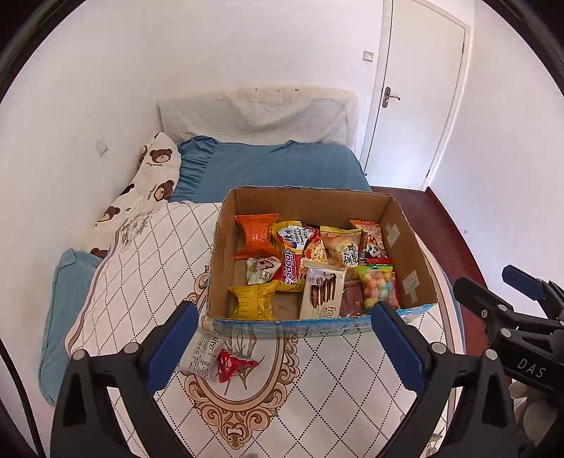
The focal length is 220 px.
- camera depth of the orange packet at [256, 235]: 39 cm
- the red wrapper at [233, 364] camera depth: 27 cm
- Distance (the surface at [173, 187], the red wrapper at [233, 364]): 116 cm
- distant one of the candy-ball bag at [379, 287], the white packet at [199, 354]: the candy-ball bag
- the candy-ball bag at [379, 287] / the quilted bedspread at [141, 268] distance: 48 cm
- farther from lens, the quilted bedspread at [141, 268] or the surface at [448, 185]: the surface at [448, 185]
